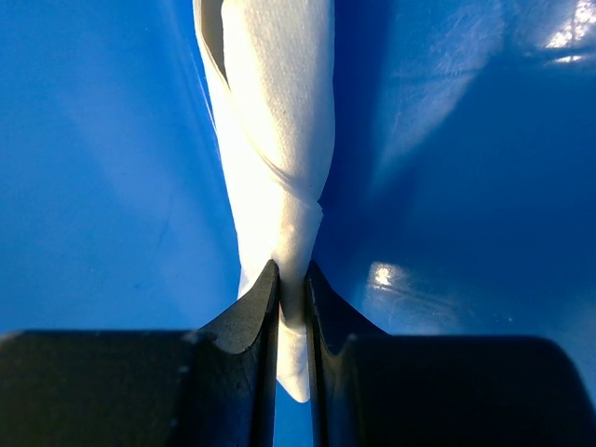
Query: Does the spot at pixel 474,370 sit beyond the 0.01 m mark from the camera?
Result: yes
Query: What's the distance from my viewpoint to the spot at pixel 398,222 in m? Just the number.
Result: 0.126
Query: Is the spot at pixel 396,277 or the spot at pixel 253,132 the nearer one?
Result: spot at pixel 253,132
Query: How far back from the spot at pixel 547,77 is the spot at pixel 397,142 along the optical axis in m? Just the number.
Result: 0.032
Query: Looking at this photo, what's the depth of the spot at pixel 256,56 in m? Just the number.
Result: 0.085
